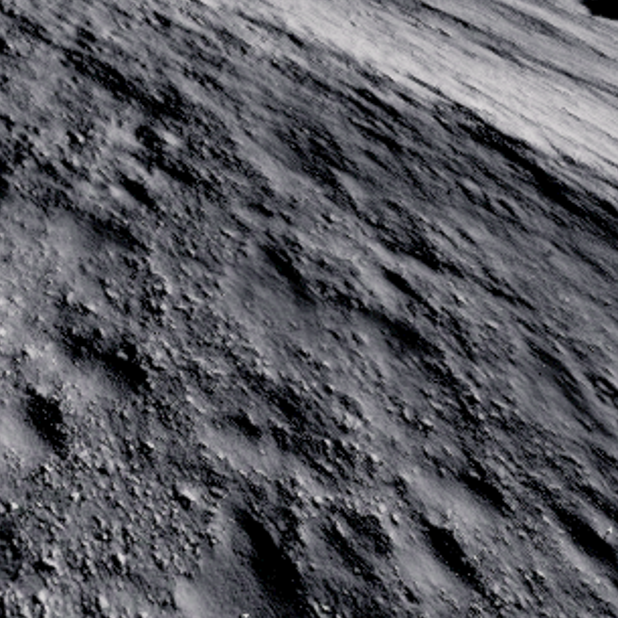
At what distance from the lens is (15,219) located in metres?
7.36

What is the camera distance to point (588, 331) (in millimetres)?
11297

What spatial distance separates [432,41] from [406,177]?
1604 centimetres

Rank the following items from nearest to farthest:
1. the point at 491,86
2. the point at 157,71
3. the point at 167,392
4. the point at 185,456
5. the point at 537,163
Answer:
the point at 185,456, the point at 167,392, the point at 157,71, the point at 537,163, the point at 491,86

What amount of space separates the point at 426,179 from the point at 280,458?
8223 mm

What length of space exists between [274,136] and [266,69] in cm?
375

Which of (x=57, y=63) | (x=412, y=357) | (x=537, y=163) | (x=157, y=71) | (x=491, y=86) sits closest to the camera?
(x=412, y=357)

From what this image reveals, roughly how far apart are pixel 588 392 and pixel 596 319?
2160 millimetres

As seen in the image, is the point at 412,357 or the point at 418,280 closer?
the point at 412,357

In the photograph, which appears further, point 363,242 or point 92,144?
point 363,242

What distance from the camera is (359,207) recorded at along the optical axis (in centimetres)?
1136

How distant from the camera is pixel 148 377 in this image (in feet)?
21.9

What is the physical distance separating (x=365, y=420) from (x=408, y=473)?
689 mm

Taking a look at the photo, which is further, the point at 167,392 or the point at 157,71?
the point at 157,71

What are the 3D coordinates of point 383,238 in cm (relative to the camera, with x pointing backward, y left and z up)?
(-1089, -115, 121)

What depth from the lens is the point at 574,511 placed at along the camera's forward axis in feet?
26.9

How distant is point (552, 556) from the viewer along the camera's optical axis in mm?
7573

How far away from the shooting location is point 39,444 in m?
5.59

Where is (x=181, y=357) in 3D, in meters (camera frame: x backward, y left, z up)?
(-7.06, 1.43, -0.51)

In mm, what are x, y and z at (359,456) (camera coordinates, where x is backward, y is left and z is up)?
(-7278, -465, -1514)

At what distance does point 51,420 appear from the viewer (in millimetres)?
5809

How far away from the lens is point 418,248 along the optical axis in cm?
1112

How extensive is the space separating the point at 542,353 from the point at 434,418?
2.78 m
